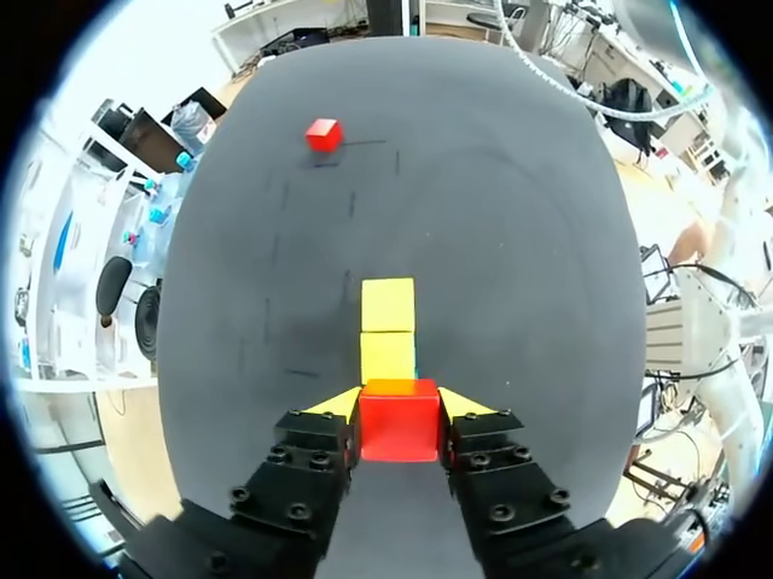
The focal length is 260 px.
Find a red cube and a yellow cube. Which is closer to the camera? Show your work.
Red cube: pixel (323, 135), depth ≈ 24.2 cm
Yellow cube: pixel (388, 298), depth ≈ 14.7 cm
Compare the depths: 14.7 < 24.2
Answer: yellow cube
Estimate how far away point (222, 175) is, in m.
0.28
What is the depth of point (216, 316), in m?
0.24
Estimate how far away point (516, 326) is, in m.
0.23
